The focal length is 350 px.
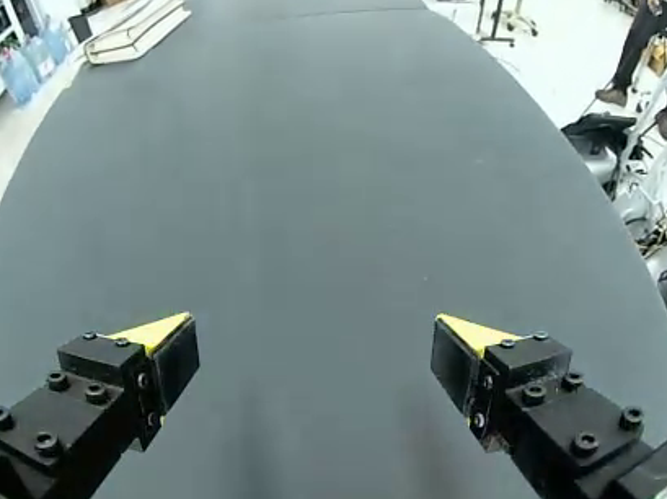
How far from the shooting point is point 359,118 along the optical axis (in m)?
0.336

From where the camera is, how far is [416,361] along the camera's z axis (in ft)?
0.701

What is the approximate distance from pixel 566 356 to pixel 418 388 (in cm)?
14.4

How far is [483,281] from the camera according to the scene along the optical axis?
0.788 feet

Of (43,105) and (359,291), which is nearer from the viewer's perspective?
(359,291)

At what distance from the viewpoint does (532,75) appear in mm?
1743

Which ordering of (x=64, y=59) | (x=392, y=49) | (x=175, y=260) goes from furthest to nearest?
1. (x=64, y=59)
2. (x=392, y=49)
3. (x=175, y=260)

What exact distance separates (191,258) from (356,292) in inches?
5.09

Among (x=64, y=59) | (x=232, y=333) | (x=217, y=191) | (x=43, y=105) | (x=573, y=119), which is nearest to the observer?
(x=232, y=333)

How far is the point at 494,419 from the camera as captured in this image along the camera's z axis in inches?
3.00

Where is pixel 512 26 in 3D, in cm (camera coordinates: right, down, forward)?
(147.8, -169.5, 205.1)

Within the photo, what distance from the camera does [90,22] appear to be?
9.365 feet

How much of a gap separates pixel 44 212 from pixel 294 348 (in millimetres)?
314

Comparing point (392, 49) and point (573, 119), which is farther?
point (573, 119)

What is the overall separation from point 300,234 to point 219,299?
79mm

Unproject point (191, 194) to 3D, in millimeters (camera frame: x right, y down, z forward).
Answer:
(-127, -47, 288)

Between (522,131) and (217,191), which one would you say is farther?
(522,131)

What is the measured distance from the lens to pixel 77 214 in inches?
11.02

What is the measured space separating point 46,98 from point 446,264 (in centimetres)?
324.8

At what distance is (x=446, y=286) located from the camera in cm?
24.0

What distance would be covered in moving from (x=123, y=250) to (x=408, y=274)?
235mm

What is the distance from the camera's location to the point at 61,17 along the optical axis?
97.45 inches

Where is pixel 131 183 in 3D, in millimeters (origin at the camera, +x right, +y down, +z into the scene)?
(-202, -61, 299)
